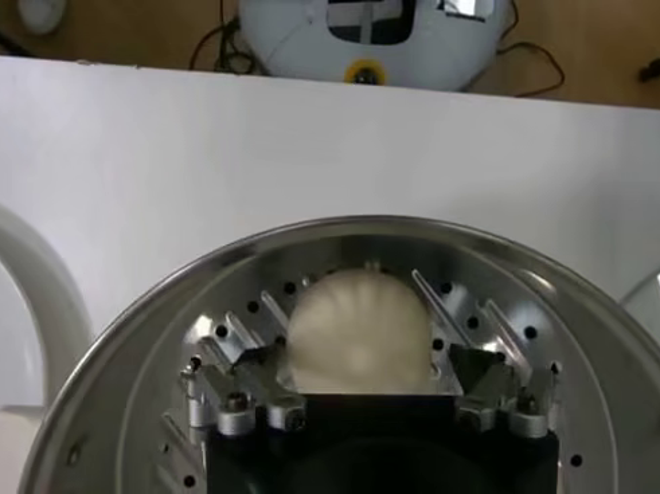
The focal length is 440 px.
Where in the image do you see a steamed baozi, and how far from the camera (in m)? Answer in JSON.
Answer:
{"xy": [358, 325], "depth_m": 0.201}

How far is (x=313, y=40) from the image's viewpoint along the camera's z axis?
883 millimetres

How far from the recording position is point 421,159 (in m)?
0.386

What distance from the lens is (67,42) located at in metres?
1.119

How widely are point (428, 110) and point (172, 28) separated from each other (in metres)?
0.965

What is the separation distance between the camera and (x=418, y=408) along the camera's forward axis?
0.512ft

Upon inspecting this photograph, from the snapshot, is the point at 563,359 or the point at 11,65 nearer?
the point at 563,359

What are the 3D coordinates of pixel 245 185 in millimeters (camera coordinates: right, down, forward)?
(-74, -54, 392)

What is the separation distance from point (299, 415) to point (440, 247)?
0.410 feet

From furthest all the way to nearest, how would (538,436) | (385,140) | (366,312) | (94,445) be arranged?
(385,140) > (94,445) > (366,312) > (538,436)

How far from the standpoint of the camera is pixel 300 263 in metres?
0.241

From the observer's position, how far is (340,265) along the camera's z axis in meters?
0.243

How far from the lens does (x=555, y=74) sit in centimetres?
109.0

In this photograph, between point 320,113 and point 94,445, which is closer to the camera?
point 94,445

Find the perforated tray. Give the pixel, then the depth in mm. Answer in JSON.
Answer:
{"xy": [503, 336], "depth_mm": 242}

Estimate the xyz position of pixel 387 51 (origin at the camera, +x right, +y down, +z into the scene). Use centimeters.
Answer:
(11.7, -39.3, 88.1)

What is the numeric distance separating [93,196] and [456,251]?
0.326 metres

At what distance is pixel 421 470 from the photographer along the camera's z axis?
0.123 meters

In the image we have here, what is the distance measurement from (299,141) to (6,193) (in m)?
0.266
